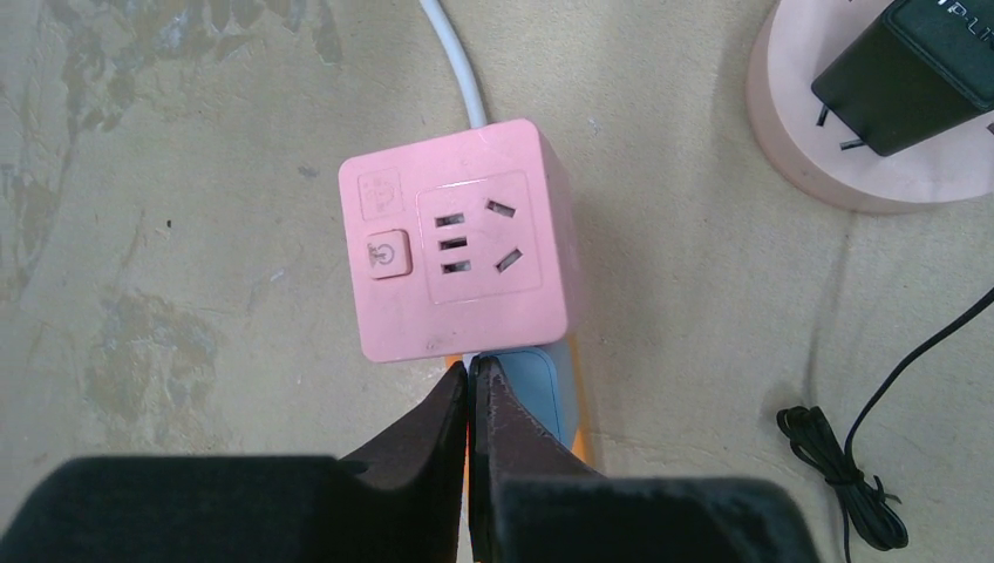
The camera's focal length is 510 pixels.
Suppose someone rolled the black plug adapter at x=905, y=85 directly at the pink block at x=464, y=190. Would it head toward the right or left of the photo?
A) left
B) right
A
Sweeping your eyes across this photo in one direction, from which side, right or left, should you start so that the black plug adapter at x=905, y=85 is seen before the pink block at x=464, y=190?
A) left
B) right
B
